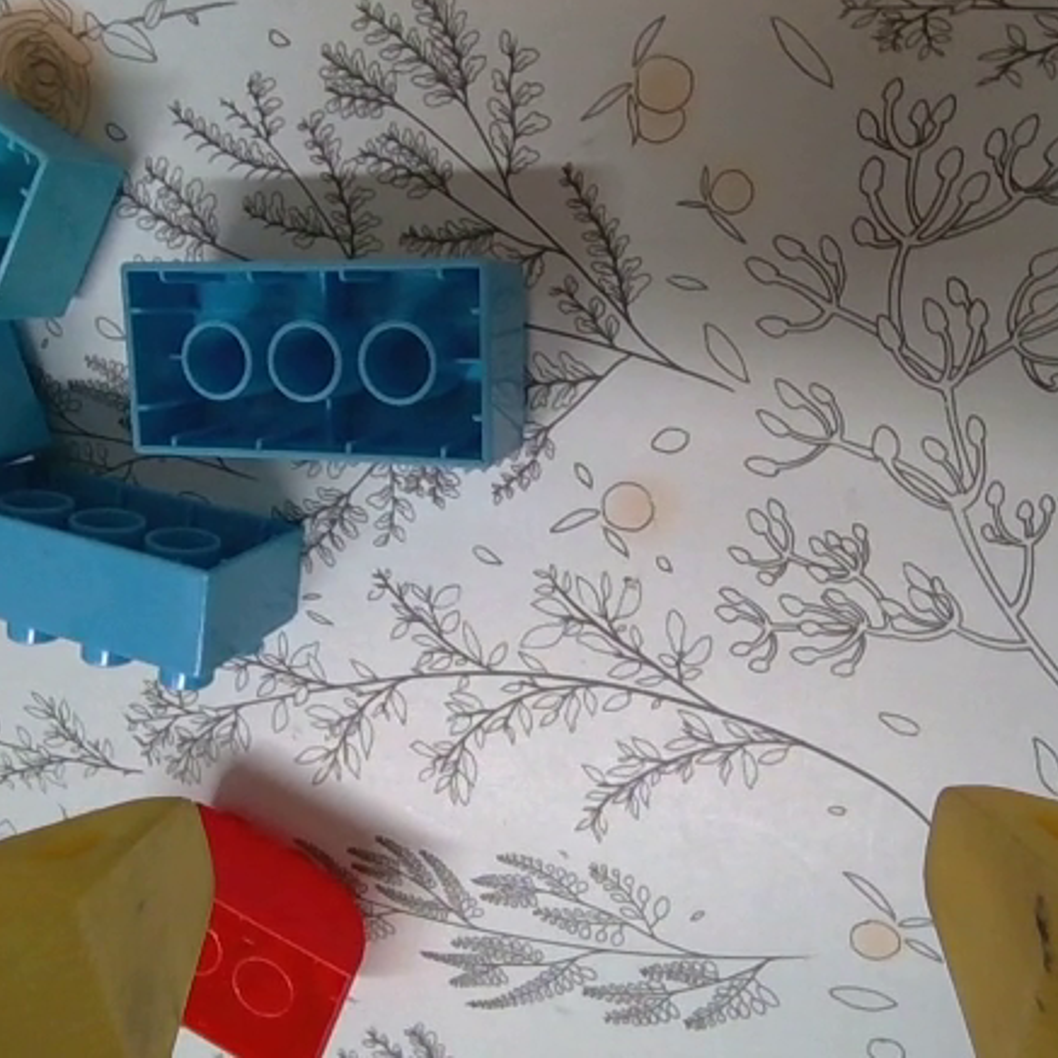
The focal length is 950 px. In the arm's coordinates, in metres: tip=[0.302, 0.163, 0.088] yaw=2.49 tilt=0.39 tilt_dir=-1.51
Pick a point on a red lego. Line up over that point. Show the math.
Red lego: at (289, 938)
Where the gripper would land: (676, 616)
Offset right in the image ≈ -0.067 m
Offset up in the image ≈ -0.059 m
Image right, in the arm's axes = (cos(yaw), sin(yaw)) = (cos(2.49), sin(2.49)) = (-0.795, 0.606)
Image up, in the arm's axes = (-sin(yaw), cos(yaw)) = (-0.606, -0.795)
Move = offset right · image right + offset up · image up = -0.067 · (-0.795, 0.606) + (-0.059) · (-0.606, -0.795) = (0.089, 0.006) m
Goal = tip + move = (0.302, 0.163) + (0.089, 0.006) = (0.391, 0.169) m
Length of the move = √(0.089² + 0.006²) = 0.089 m
Lined up before moving (within 0.02 m)? 0.089 ≥ 0.02, so no
